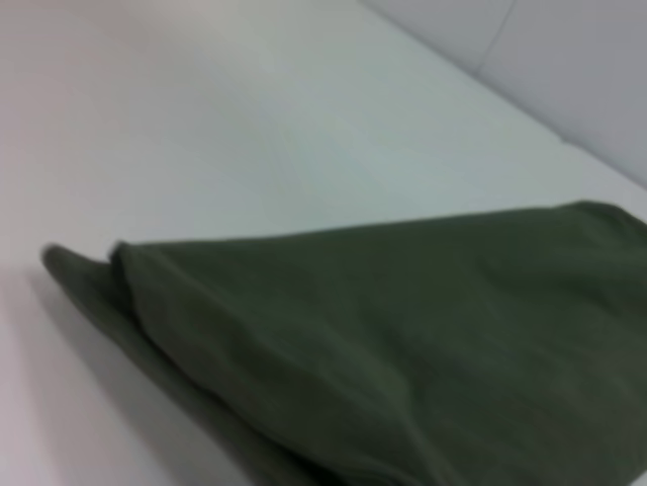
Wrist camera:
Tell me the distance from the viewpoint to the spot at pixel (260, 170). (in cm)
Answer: 46.4
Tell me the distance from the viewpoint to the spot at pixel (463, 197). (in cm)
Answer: 57.5
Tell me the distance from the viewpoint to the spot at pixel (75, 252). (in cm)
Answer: 30.8
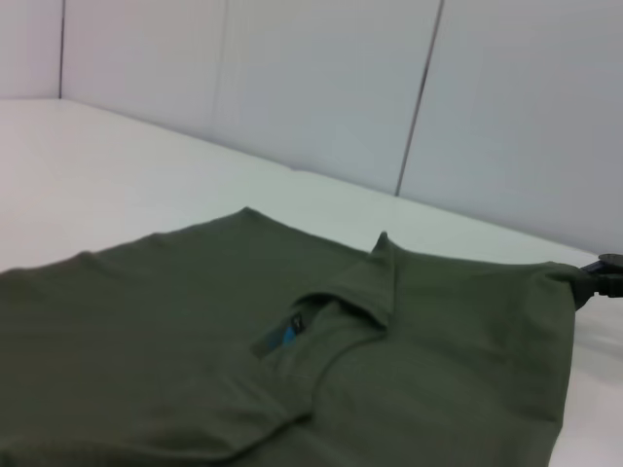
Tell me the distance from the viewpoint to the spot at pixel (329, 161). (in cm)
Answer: 101.3
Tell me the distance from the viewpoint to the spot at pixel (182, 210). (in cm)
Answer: 70.4
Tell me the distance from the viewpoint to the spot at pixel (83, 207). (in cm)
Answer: 65.8
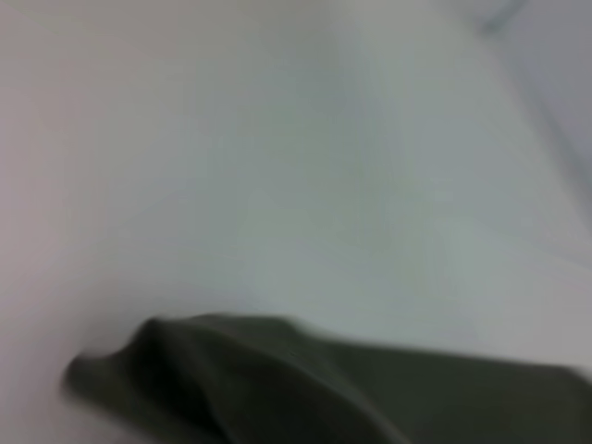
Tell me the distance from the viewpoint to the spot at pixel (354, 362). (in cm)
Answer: 38.9
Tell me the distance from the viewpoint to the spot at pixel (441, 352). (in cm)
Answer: 46.9
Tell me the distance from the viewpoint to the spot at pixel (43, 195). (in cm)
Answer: 30.3
